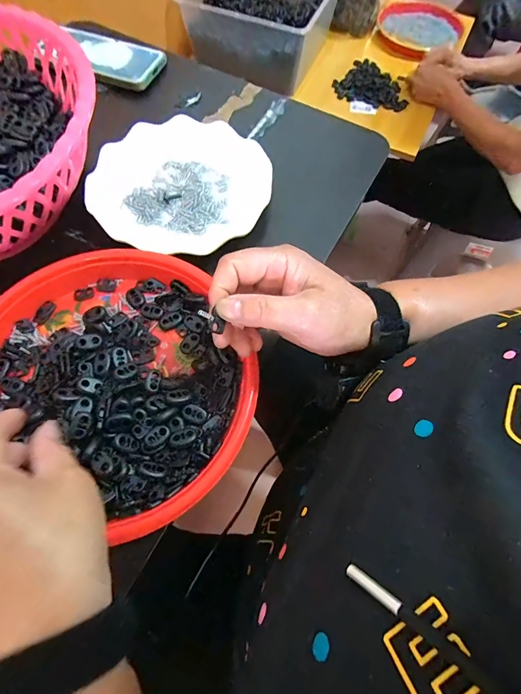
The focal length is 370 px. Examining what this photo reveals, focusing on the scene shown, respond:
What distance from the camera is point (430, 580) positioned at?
146 mm

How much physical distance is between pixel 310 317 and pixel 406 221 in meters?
1.177

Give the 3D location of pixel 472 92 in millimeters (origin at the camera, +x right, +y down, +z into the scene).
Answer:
(603, -726, 1043)

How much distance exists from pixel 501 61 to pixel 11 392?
1.149m

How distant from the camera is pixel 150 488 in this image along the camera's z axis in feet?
0.895

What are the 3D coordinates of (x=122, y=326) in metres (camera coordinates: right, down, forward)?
(-0.124, -0.018, 0.329)

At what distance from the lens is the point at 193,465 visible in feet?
0.917

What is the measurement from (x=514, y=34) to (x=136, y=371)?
170.4 cm

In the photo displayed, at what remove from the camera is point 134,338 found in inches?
12.93

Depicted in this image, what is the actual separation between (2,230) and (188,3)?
68.6 centimetres

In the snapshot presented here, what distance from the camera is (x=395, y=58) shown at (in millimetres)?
875

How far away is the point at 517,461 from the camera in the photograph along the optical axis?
16.0 centimetres

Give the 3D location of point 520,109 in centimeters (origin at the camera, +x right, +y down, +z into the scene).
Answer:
(75.2, -68.7, 105.8)

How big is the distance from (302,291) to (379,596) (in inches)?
6.78

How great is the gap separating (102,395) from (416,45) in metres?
1.103

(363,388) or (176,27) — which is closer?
(363,388)

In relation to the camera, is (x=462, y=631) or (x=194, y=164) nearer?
(x=462, y=631)

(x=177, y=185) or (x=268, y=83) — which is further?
(x=268, y=83)

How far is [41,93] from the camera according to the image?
1.212ft

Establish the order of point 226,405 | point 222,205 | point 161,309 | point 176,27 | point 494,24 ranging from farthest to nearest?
point 494,24 > point 176,27 > point 222,205 > point 161,309 > point 226,405

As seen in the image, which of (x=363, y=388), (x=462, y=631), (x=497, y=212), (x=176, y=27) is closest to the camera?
(x=462, y=631)

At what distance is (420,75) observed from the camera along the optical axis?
791 millimetres

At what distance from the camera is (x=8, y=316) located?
32.3 cm
